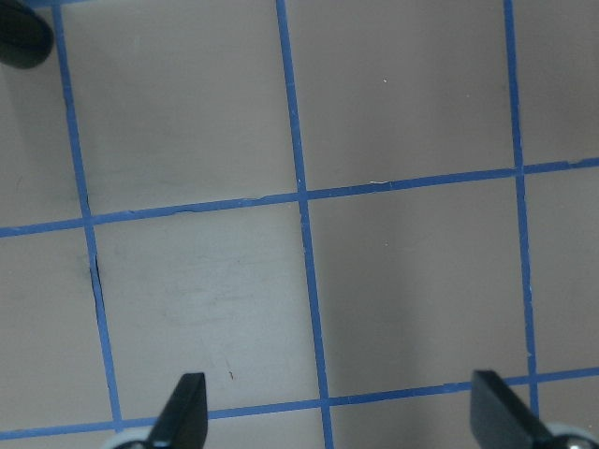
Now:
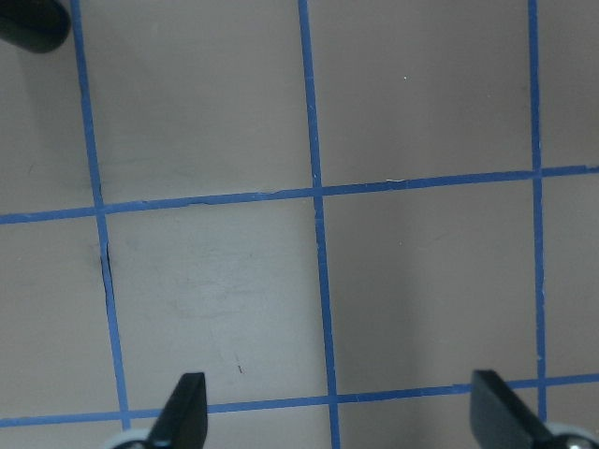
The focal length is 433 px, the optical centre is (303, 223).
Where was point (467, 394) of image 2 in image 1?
[461, 393]
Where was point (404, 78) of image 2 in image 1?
[384, 81]
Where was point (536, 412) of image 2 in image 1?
[531, 411]
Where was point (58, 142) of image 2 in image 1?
[45, 155]
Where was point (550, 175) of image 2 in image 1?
[532, 172]
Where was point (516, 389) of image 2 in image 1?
[511, 388]
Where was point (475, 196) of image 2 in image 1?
[459, 196]
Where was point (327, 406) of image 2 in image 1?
[319, 409]
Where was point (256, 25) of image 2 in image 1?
[237, 34]
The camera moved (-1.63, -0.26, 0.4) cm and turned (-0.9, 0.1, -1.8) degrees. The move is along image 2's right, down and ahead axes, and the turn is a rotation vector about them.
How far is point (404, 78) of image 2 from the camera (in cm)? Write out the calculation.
Match in image 1: (384, 81)
Lens distortion: small
Without the rotation = (384, 81) rotated by (0.9, -0.1, 1.8) degrees = (388, 76)
Parallax in x = 388 − 404 = -16 px
Pixels from centre = 388 − 303 = 85 px
Depth = (focal length × move right − pixels from centre × move ahead) ÷ parallax = (433 × (-1.63) − 85 × 0.4) ÷ (-16) = (-705.79 − 34) ÷ (-16) = -739.79 ÷ (-16) = 46.2 cm
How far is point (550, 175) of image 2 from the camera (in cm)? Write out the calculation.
Match in image 1: (532, 172)
Lens distortion: small
Without the rotation = (532, 172) rotated by (0.9, -0.1, 1.8) degrees = (533, 172)
Parallax in x = 533 − 550 = -17 px
Pixels from centre = 533 − 303 = 230 px
Depth = (focal length × move right − pixels from centre × move ahead) ÷ parallax = (433 × (-1.63) − 230 × 0.4) ÷ (-17) = (-705.79 − 92) ÷ (-17) = -797.79 ÷ (-17) = 46.9 cm
